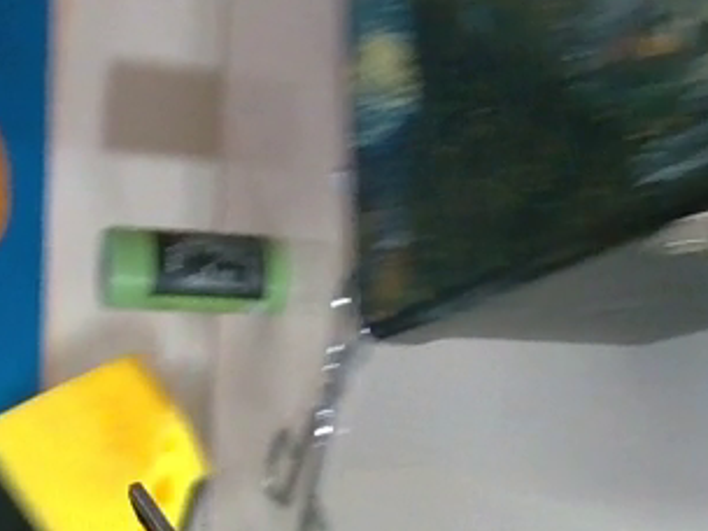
For the spot at (578, 362) versus the spot at (166, 171), closer to the camera is the spot at (578, 362).
Of the spot at (616, 12) and the spot at (557, 383), the lower depth value goes to the spot at (616, 12).
In this image, the depth of the spot at (443, 408) is roughly 0.375 metres.
